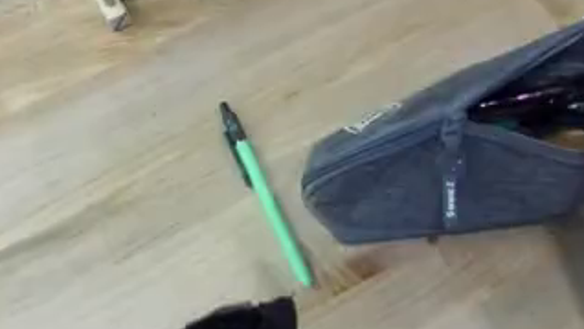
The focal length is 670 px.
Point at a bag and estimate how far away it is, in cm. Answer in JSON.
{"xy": [419, 173], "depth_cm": 40.9}
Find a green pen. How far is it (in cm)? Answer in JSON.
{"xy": [235, 133], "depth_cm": 47.3}
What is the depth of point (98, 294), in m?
0.457
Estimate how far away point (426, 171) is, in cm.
40.7
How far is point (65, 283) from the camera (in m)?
0.459
